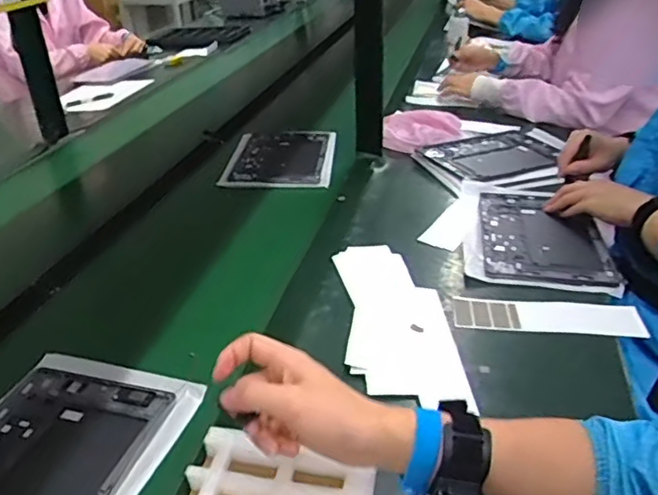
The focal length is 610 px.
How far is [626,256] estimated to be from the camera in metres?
0.877

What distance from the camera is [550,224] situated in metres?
0.905

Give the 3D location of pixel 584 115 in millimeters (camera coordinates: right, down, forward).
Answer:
(522, -270, 1253)

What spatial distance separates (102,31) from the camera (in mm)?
2114

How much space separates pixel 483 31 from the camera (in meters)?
2.018

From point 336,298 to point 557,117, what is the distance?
2.497ft

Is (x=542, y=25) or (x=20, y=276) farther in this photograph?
(x=542, y=25)

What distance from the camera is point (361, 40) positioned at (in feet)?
3.382

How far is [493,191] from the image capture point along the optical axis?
3.245 ft

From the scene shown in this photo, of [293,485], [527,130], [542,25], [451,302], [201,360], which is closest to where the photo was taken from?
[293,485]

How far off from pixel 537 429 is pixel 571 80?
101.3cm

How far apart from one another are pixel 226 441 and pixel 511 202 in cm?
62.1

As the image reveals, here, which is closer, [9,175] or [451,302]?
[451,302]

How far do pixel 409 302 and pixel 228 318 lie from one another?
0.400 m

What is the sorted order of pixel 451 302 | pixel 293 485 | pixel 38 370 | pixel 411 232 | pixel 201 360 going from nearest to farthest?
pixel 293 485, pixel 38 370, pixel 451 302, pixel 411 232, pixel 201 360

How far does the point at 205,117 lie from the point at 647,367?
127.2 cm

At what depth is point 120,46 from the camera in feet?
6.515

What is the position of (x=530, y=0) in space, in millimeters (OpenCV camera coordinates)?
(742, -910, 2261)

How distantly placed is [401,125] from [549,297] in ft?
1.858

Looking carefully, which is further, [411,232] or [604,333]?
[411,232]

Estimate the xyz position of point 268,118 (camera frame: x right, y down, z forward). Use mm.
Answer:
(-188, -396, 1886)

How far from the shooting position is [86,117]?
148.8cm

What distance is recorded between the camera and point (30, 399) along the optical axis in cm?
61.7
